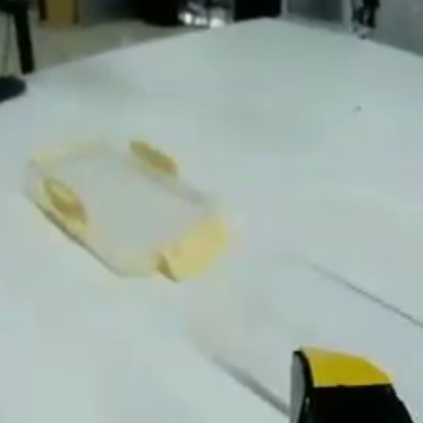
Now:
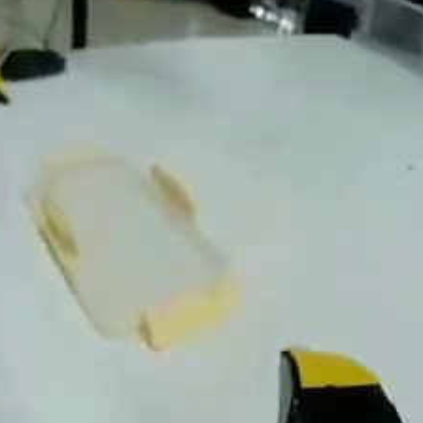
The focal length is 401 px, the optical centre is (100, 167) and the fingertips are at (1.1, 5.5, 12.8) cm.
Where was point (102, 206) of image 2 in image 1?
[94, 182]
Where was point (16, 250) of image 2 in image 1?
[26, 228]
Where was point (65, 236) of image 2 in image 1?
[72, 205]
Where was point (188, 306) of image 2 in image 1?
[195, 243]
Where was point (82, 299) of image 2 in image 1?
[96, 252]
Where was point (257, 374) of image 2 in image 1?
[271, 285]
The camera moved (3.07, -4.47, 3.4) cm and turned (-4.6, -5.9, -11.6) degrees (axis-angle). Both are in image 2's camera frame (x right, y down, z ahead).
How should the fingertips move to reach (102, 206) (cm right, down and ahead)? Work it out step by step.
Same point in image 1: (94, 182)
Lens distortion: small
Without the rotation = (94, 182) rotated by (4.6, 5.9, 11.6) degrees = (135, 153)
Parallax in y = 153 - 206 = -53 px
Pixels from centre = 153 - 167 = -14 px
Depth = (focal length × move down - pixels from centre × move ahead) / parallax = (401 × (-4.47) - (-14) × 3.4) / (-53) = (-1792.47 - (-47.6)) / (-53) = -1744.87 / (-53) = 32.9 cm
Right of the camera = (x - centre x) × depth / focal length = (102 - 100) × 32.9 / 401 = 0.2 cm
Down from the camera = (y - centre y) × depth / focal length = (206 - 167) × 32.9 / 401 = 3.2 cm
From the fingertips = (right, down, depth) - fingertips = (0.2, 3.2, 32.9) - (1.1, 5.5, 12.8) = (-0.9, -2.3, 20.1) cm
Between the fingers? no
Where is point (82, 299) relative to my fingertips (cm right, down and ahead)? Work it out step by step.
Same point in image 1: (96, 252)
Lens distortion: small
Without the rotation = (96, 252) rotated by (4.6, 5.9, 11.6) degrees = (123, 221)
Parallax in y = 221 - 299 = -78 px
Pixels from centre = 221 - 167 = 54 px
Depth = (focal length × move down - pixels from centre × move ahead) / parallax = (401 × (-4.47) - 54 × 3.4) / (-78) = (-1792.47 - 183.6) / (-78) = -1976.07 / (-78) = 25.3 cm
Right of the camera ≈ -1.2 cm
Down from the camera ≈ 8.7 cm
From the fingertips = (right, down, depth) - fingertips = (-1.2, 8.7, 25.3) - (1.1, 5.5, 12.8) = (-2.3, 3.2, 12.5) cm
Between the fingers? no
